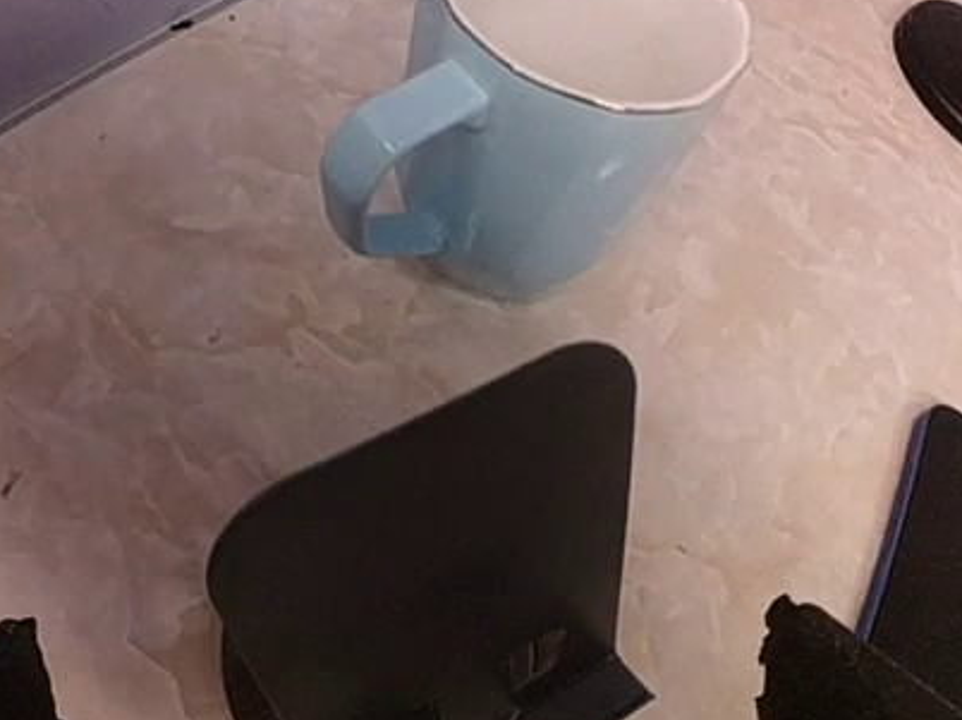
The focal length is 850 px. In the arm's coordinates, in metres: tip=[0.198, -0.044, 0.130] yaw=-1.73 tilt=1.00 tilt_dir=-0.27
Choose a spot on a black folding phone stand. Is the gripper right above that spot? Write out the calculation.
Black folding phone stand: pixel (412, 596)
Going straight down, the gripper lands at: (373, 678)
Offset right in the image ≈ 0.005 m
Offset up in the image ≈ 0.012 m
Image right, in the arm's axes = (cos(yaw), sin(yaw)) = (cos(-1.73), sin(-1.73)) = (-0.159, -0.987)
Image up, in the arm's axes = (-sin(yaw), cos(yaw)) = (0.987, -0.159)
Move = offset right × image right + offset up × image up = 0.005 × (-0.159, -0.987) + 0.012 × (0.987, -0.159) = (0.011, -0.007) m
Goal = tip + move = (0.198, -0.044) + (0.011, -0.007) = (0.209, -0.051) m
Distance to move = √(0.011² + (-0.007)²) = 0.013 m
Lined up (within 0.02 m)? 0.013 < 0.02, so yes
